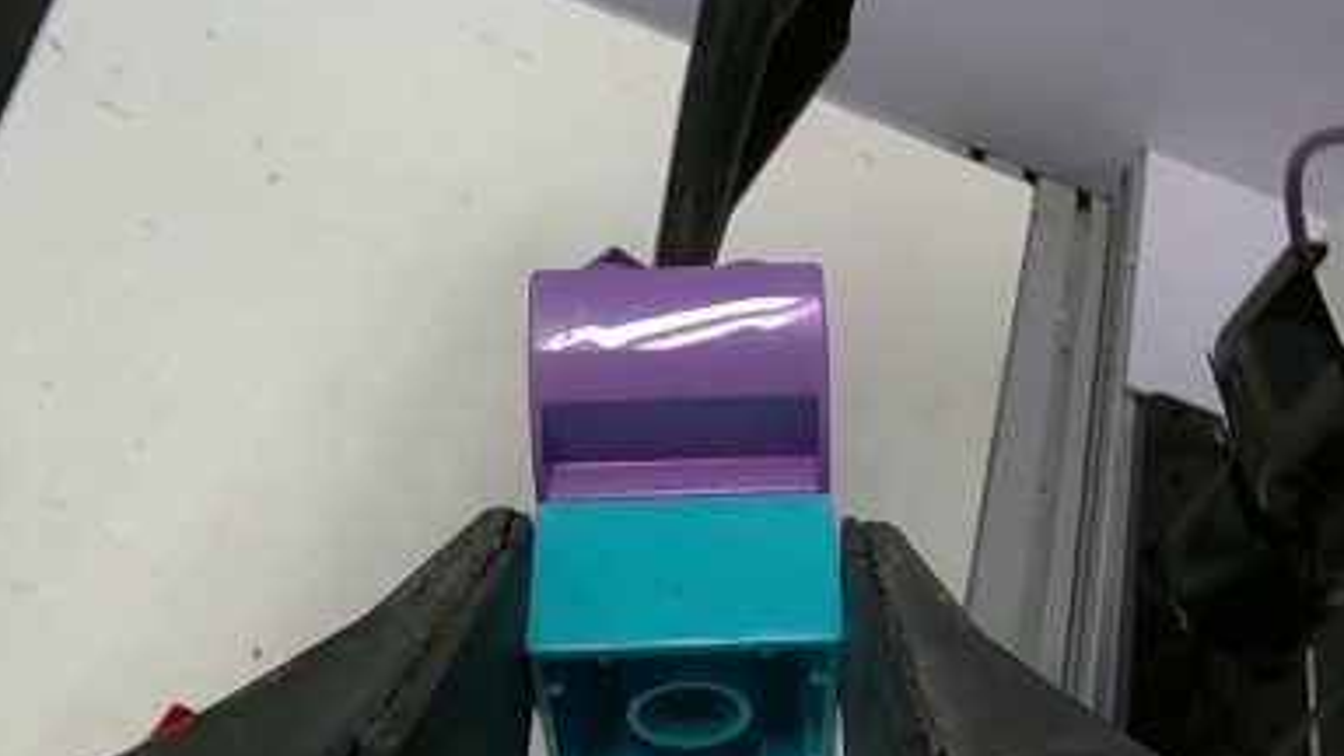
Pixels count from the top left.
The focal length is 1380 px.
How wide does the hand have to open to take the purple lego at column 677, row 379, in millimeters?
31mm
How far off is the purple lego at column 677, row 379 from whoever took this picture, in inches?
5.7in, roughly.
